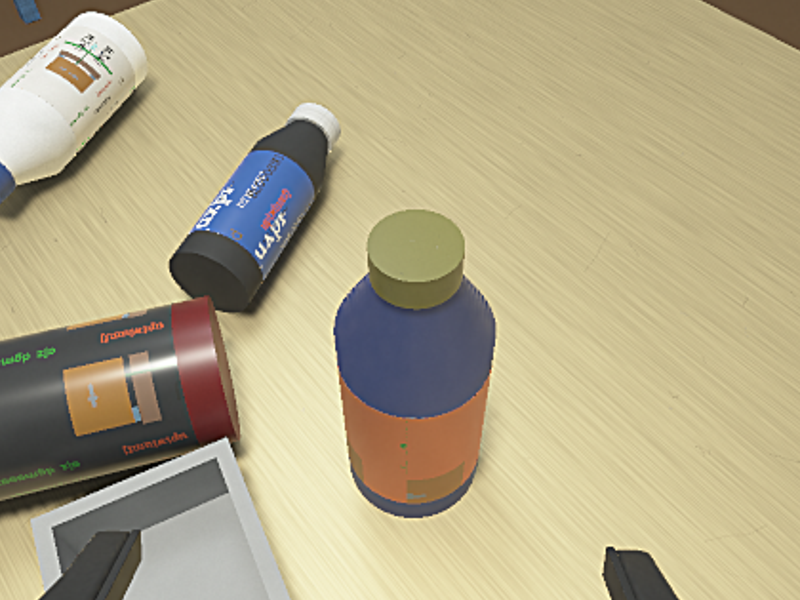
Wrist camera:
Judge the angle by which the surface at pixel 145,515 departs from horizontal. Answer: 90°
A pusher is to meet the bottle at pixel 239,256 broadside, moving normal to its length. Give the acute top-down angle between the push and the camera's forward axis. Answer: 70°
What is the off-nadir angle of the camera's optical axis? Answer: 38°
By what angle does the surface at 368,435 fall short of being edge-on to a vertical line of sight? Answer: 0°
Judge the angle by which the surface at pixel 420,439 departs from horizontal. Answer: 90°
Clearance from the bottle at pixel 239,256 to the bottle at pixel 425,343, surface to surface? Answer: 8 centimeters
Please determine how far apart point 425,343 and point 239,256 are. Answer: 15 centimeters
